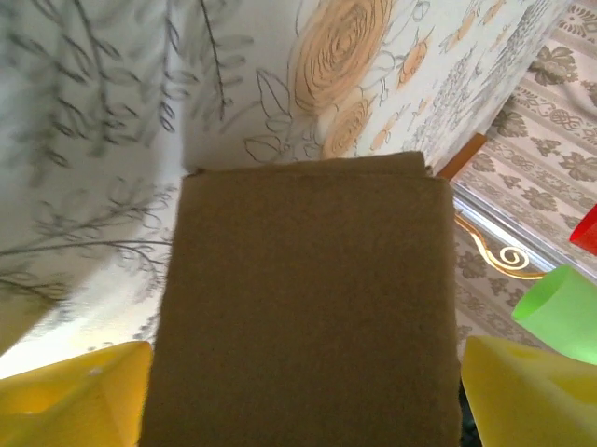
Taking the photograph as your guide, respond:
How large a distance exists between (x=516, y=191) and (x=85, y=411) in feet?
2.76

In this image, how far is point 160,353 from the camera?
0.193ft

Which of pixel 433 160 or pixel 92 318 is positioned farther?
pixel 433 160

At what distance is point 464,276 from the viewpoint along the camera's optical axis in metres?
0.83

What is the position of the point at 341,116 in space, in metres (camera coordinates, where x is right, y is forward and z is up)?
(0.013, 0.120, 0.035)

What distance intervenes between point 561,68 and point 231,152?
571 mm

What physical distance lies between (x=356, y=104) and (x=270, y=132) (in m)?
0.04

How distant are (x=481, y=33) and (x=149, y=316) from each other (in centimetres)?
20.6

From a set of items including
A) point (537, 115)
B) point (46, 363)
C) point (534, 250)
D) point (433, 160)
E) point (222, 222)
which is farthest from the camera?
point (534, 250)

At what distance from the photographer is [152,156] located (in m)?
0.07

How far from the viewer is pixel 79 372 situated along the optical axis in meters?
0.07

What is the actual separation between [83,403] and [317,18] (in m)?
0.09

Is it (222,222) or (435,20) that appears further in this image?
(435,20)

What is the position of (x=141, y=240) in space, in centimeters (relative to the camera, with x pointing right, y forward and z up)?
(-3.5, 8.0, -0.4)

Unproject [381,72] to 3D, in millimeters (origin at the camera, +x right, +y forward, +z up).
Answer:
(26, 121, 51)

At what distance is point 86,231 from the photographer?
0.215ft

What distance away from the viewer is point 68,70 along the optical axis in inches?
1.79

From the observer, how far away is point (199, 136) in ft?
0.24

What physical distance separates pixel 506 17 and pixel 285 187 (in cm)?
21.7

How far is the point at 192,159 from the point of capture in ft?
0.25

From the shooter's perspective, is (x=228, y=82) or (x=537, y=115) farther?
(x=537, y=115)

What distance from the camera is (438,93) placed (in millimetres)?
200

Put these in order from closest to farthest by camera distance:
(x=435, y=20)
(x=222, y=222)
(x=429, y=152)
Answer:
(x=222, y=222), (x=435, y=20), (x=429, y=152)
